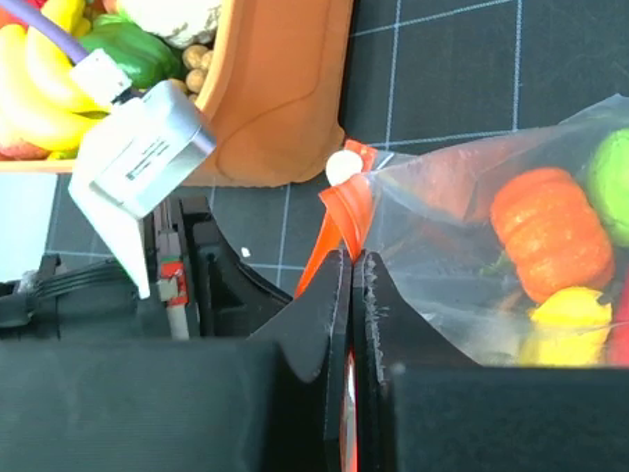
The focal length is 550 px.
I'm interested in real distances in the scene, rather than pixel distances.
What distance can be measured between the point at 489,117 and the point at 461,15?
0.094 m

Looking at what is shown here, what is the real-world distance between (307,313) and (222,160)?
1.018 feet

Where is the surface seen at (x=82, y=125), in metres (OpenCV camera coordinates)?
(-0.197, -0.095, 0.477)

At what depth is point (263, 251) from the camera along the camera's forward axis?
1.717 feet

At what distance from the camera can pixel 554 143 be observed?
1.183 ft

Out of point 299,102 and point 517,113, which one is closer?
point 517,113

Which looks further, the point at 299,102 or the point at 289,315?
the point at 299,102

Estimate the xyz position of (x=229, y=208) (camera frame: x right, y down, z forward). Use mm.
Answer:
(-84, -28, 559)

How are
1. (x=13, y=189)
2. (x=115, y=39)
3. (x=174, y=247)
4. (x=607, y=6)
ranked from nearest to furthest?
(x=174, y=247), (x=607, y=6), (x=115, y=39), (x=13, y=189)

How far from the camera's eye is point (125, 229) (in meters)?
0.201

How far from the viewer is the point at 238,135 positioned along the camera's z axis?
384mm

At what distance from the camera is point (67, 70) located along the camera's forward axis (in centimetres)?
47.5

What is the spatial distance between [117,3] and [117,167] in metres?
0.408

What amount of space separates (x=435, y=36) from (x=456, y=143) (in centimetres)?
9.8

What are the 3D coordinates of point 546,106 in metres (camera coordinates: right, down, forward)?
(0.166, -0.093, 0.371)

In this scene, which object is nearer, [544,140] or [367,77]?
[544,140]

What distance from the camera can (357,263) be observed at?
0.441 feet

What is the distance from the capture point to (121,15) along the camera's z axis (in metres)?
0.529

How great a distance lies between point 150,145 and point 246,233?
0.349m

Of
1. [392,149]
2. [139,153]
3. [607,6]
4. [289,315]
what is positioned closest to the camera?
[289,315]

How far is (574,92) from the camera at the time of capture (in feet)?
1.183

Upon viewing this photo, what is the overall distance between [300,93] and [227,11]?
0.094 metres

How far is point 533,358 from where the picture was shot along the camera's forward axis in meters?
0.311
